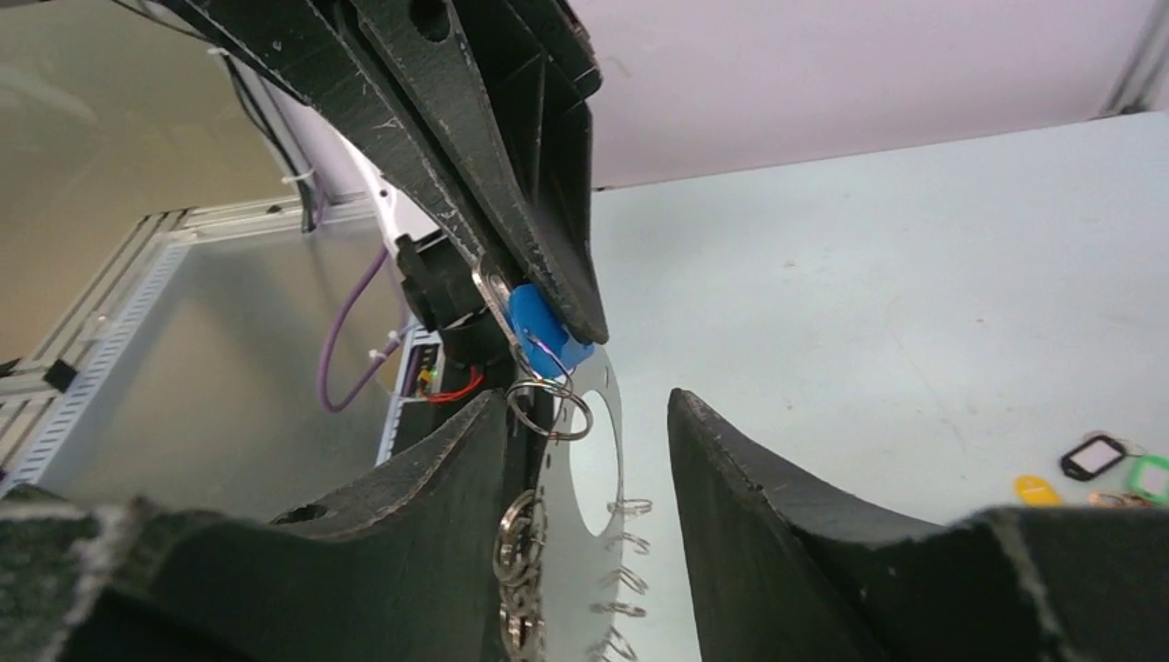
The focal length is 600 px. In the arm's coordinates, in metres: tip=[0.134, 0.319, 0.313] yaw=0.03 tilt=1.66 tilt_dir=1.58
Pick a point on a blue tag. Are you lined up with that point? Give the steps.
Blue tag: at (536, 320)
Spot straight below the gripper: (587, 401)
Offset right in the image ≈ -0.008 m
Offset up in the image ≈ 0.005 m
Image right, in the arm's axes = (cos(yaw), sin(yaw)) = (cos(0.03), sin(0.03)) = (1.000, 0.030)
Image up, in the arm's axes = (-sin(yaw), cos(yaw)) = (-0.030, 1.000)
Move = offset right · image right + offset up · image up = -0.008 · (1.000, 0.030) + 0.005 · (-0.030, 1.000) = (-0.008, 0.005) m
Target = tip + move = (0.134, 0.319) + (-0.008, 0.005) = (0.126, 0.324) m
Distance to move = √((-0.008)² + 0.005²) = 0.009 m
Lined up (within 0.02 m)? 0.009 < 0.02, so yes
